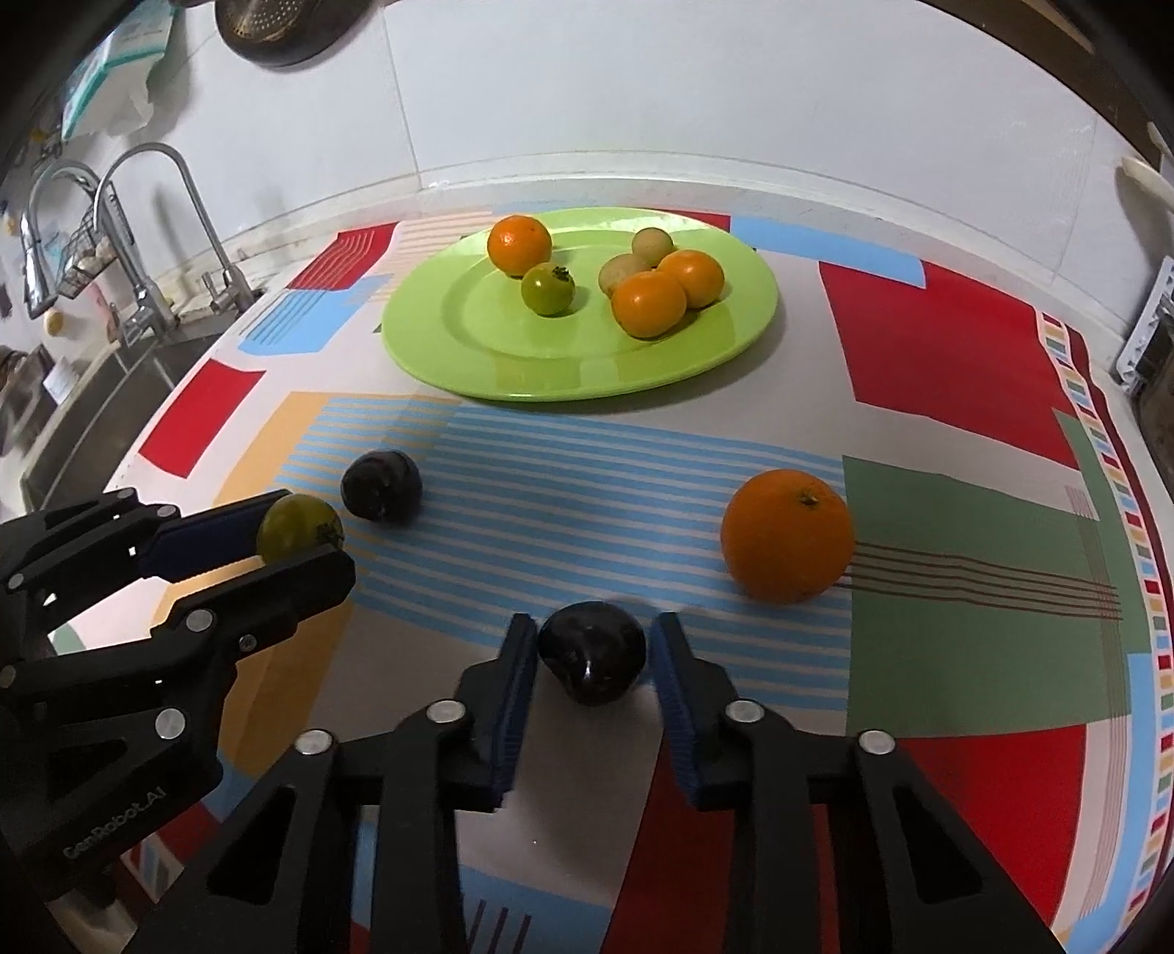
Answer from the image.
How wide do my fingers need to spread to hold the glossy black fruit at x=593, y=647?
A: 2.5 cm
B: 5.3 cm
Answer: A
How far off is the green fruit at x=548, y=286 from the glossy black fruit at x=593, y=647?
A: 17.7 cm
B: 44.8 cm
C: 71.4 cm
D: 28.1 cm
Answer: A
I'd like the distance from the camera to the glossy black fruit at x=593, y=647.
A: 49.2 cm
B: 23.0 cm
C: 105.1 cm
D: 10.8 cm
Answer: D
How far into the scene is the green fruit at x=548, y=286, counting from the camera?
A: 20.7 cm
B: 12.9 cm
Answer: A
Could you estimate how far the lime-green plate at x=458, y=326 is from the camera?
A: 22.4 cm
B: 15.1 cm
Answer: A
